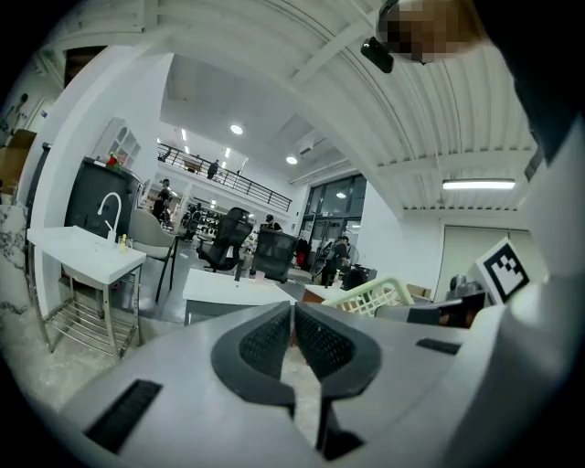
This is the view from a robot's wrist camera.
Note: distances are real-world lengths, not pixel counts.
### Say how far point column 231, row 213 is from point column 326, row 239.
about 451.3 cm

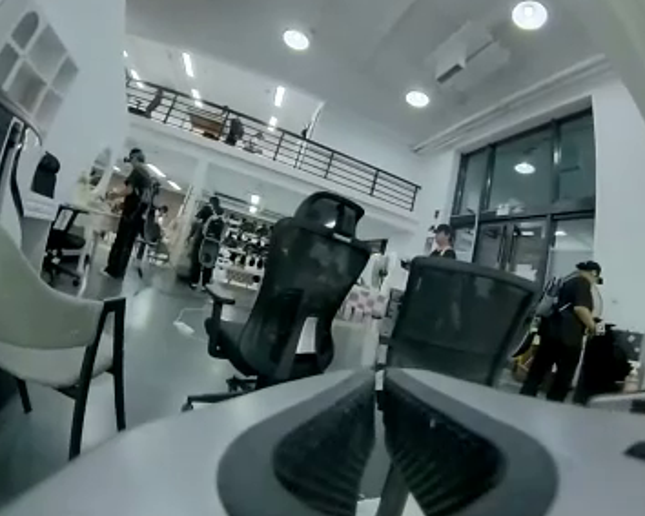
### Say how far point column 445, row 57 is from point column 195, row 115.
about 527.0 cm

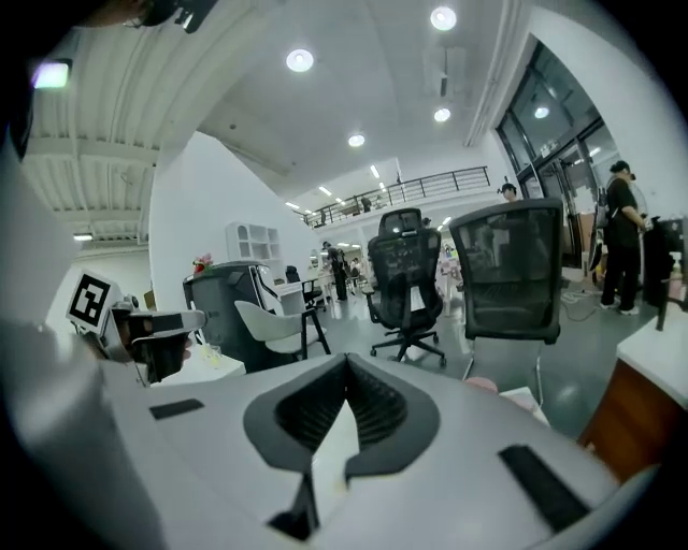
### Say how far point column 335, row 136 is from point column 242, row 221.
about 457.4 cm

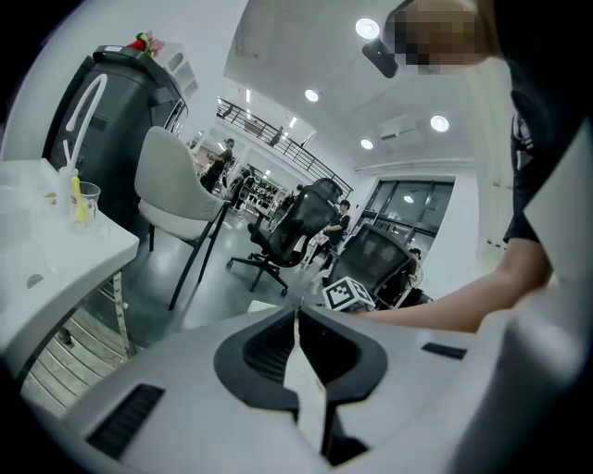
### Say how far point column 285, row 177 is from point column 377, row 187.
about 416.3 cm

